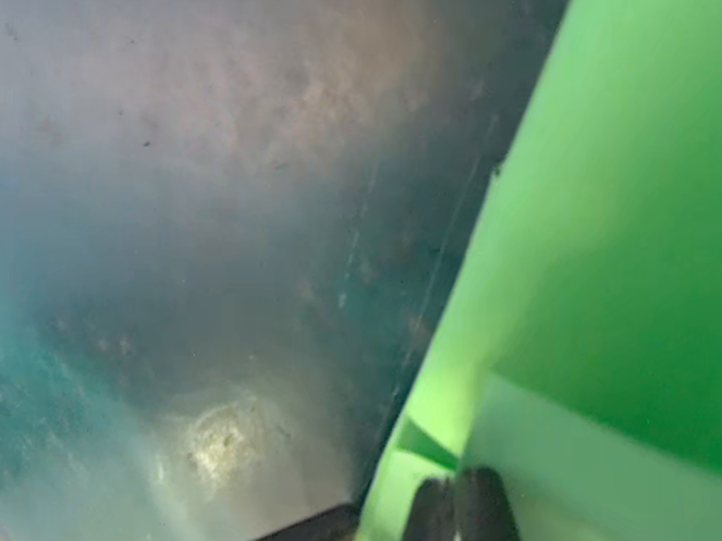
Relative to the spot at (711, 319), how far back does the spot at (395, 415) sit, in metres? Answer in a sentence.
=> The depth of the spot at (395, 415) minus the depth of the spot at (711, 319) comes out to 0.048 meters.
quick q: the spot at (334, 309) farther from cam than the spot at (525, 123)?
=> yes
Which is further off, the spot at (623, 283) or the spot at (205, 418)? Answer in a sentence.
=> When the spot at (623, 283) and the spot at (205, 418) are compared by camera distance, the farther is the spot at (205, 418).
From where this photo was taken, how far away is the spot at (697, 150), in metres? Answer in a sentence.
=> The depth of the spot at (697, 150) is 0.079 meters.
